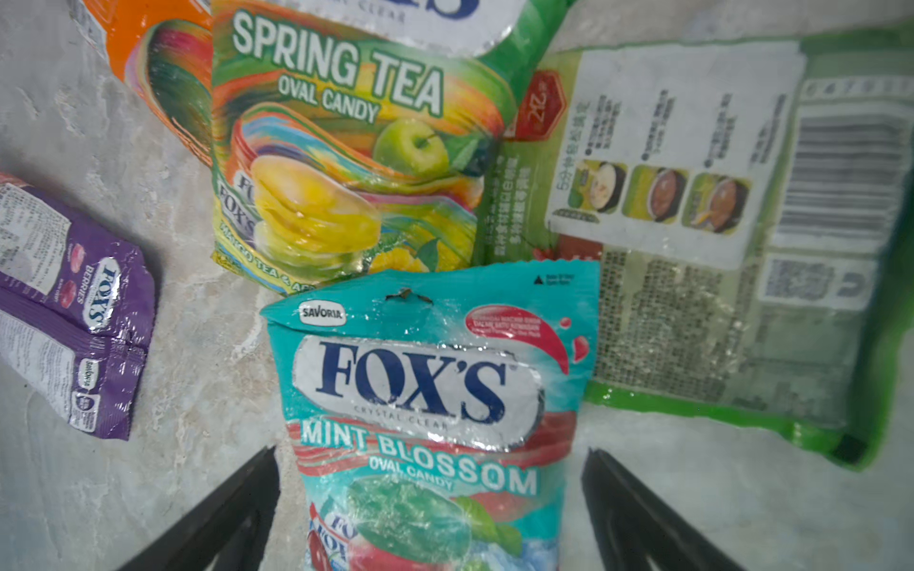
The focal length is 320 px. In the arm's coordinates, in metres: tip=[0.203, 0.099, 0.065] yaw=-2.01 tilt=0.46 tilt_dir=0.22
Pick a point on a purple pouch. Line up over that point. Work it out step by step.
Purple pouch: pixel (84, 369)
Going straight down, the gripper lands at: (453, 437)
Error right in the picture ≈ -0.250 m
Error up in the picture ≈ -0.013 m, after correcting for the viewing angle (in raw pixels, the point is above the landing spot)
Picture right, in the arm's axes = (cos(yaw), sin(yaw)) = (cos(-2.01), sin(-2.01)) = (-0.425, -0.905)
Picture up, in the arm's axes = (-sin(yaw), cos(yaw)) = (0.905, -0.425)
Move = error right · picture right + error up · picture up = -0.250 · (-0.425, -0.905) + (-0.013) · (0.905, -0.425) = (0.094, 0.232) m
New position = tip + move = (0.203, 0.099) + (0.094, 0.232) = (0.297, 0.331) m
Length of the move = √(0.094² + 0.232²) = 0.250 m
Already lined up (within 0.02 m)? 0.250 ≥ 0.02, so no
